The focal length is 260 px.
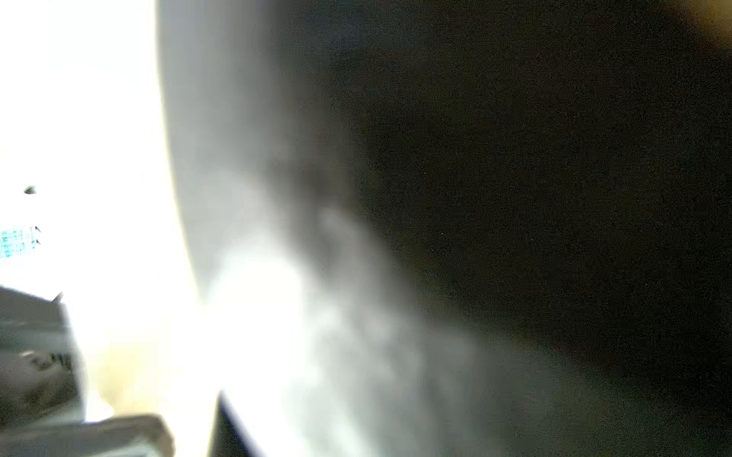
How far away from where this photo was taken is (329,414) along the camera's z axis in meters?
0.099

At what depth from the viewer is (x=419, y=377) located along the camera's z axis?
89 mm

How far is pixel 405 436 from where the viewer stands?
92 millimetres

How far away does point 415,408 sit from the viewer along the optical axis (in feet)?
0.226
